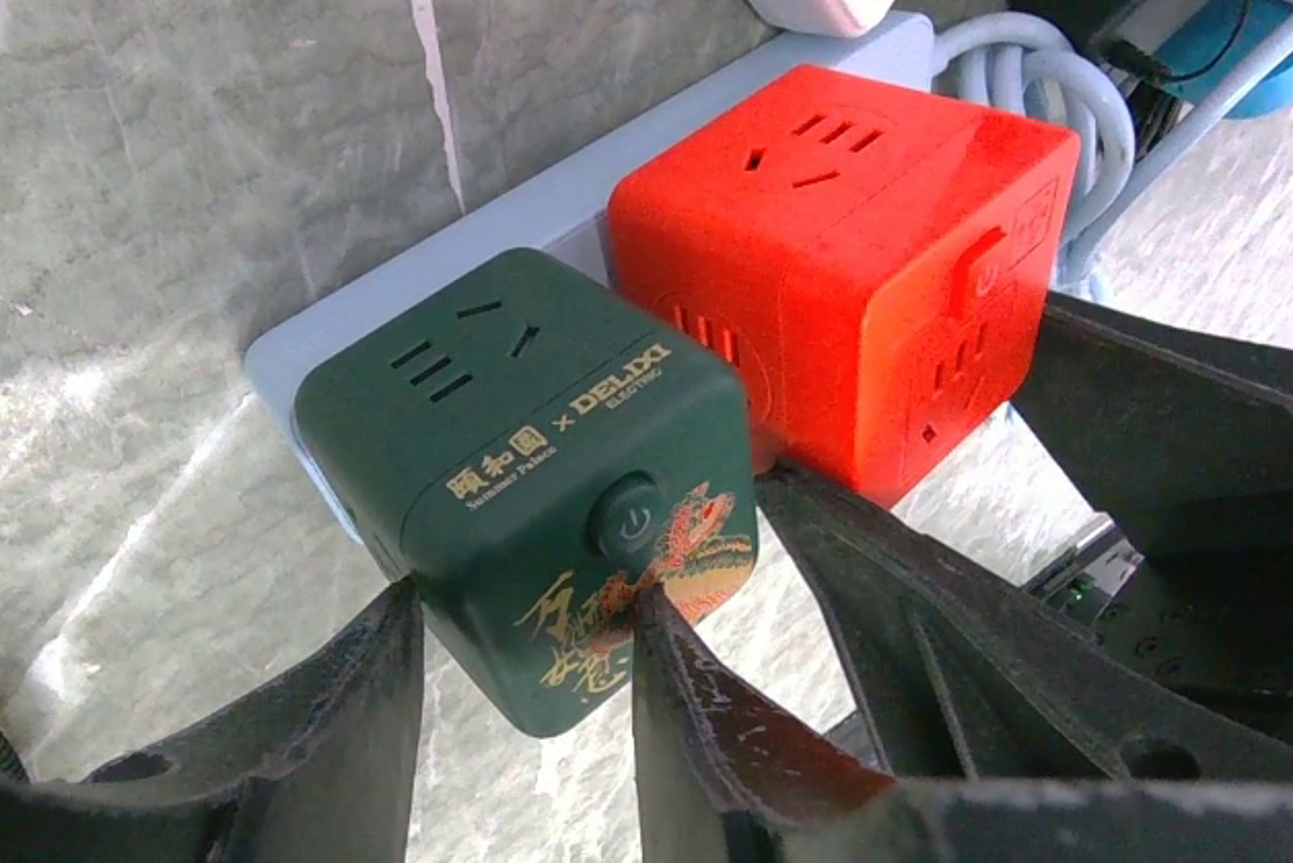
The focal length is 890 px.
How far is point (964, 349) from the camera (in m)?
0.159
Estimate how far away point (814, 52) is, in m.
0.200
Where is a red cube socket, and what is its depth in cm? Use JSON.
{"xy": [841, 227], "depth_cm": 14.1}
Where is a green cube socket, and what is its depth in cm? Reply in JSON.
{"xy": [523, 423], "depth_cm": 12.9}
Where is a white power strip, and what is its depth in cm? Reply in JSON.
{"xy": [548, 215], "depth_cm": 17.6}
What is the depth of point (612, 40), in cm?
18.9
